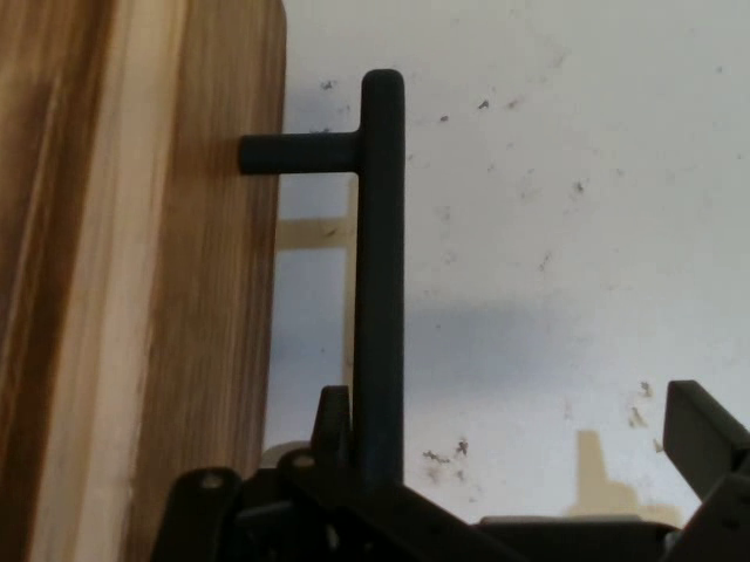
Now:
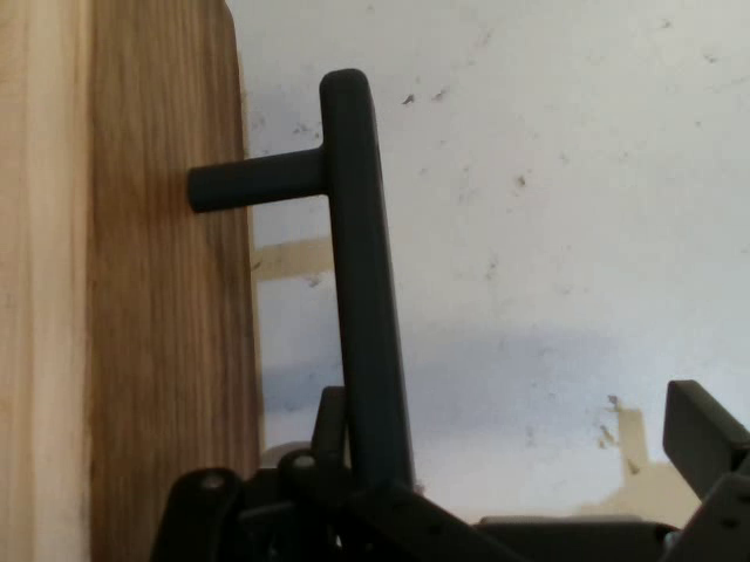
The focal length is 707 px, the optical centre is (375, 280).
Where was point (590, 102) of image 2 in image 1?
[647, 126]
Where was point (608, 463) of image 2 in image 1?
[637, 442]
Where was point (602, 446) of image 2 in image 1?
[632, 426]
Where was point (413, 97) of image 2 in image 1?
[487, 103]
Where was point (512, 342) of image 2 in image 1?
[558, 327]
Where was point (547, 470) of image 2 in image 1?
[580, 441]
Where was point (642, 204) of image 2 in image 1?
[686, 219]
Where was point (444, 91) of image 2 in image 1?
[516, 101]
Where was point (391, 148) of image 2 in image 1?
[464, 145]
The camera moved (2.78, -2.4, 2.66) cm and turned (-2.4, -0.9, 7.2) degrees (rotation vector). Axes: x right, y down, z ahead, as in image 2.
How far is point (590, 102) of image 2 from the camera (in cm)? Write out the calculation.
Match in image 1: (647, 126)
Lens distortion: small
Without the rotation = (647, 126) rotated by (2.4, 0.9, -7.2) degrees = (639, 59)
Parallax in x = 639 - 590 = 49 px
Pixels from centre = 639 - 375 = 264 px
Depth = (focal length * move right - pixels from centre * move ahead) / parallax = (707 * 2.78 - 264 * 2.66) / 49 = (1965.46 - 702.24) / 49 = 1263.22 / 49 = 25.8 cm
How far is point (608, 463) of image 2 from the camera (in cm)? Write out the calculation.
Match in image 1: (637, 442)
Lens distortion: small
Without the rotation = (637, 442) rotated by (2.4, 0.9, -7.2) degrees = (664, 377)
Parallax in y = 377 - 463 = -86 px
Pixels from centre = 377 - 280 = 97 px
Depth = (focal length * move down - pixels from centre * move ahead) / parallax = (707 * (-2.4) - 97 * 2.66) / (-86) = (-1696.8 - 258.02) / (-86) = -1954.82 / (-86) = 22.7 cm
